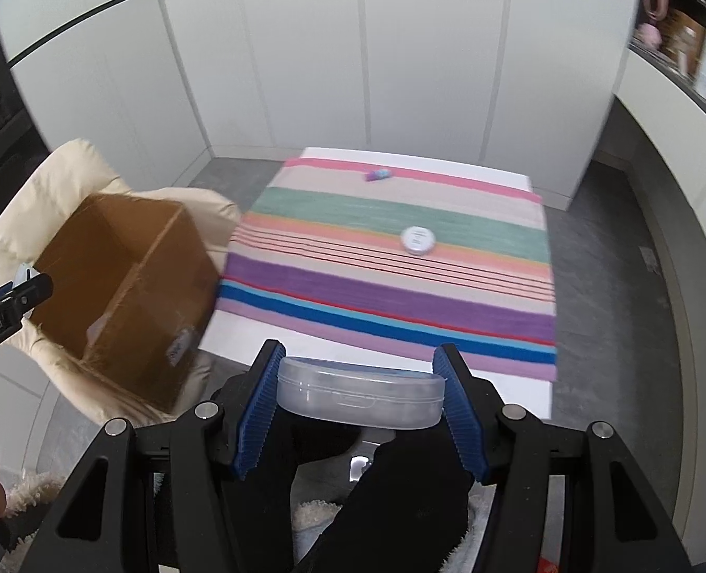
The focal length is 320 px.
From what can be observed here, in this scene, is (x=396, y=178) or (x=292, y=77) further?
(x=292, y=77)

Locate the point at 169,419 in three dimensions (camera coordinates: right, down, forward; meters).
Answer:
(-0.316, 0.235, 0.460)

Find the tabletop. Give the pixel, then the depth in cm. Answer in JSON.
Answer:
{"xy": [392, 271], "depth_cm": 53.3}

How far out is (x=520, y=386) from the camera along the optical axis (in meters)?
0.41

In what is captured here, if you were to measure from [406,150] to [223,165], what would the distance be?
3.128 feet

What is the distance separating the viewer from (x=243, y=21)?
34.42 inches

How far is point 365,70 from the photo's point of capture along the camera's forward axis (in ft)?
3.20

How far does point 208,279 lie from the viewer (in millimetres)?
509

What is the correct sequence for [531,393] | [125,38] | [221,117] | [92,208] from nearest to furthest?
[531,393], [92,208], [125,38], [221,117]

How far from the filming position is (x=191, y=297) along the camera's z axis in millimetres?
467

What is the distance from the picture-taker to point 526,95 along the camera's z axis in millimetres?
853

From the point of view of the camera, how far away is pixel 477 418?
74 millimetres

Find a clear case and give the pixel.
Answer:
(360, 393)

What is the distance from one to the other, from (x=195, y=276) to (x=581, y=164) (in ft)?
4.41

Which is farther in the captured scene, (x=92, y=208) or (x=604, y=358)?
(x=604, y=358)

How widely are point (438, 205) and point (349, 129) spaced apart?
2.643 ft

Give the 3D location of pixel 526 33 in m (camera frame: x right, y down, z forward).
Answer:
(0.546, -0.784, 0.664)

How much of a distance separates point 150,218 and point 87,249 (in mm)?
199

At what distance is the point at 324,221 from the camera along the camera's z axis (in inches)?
23.79
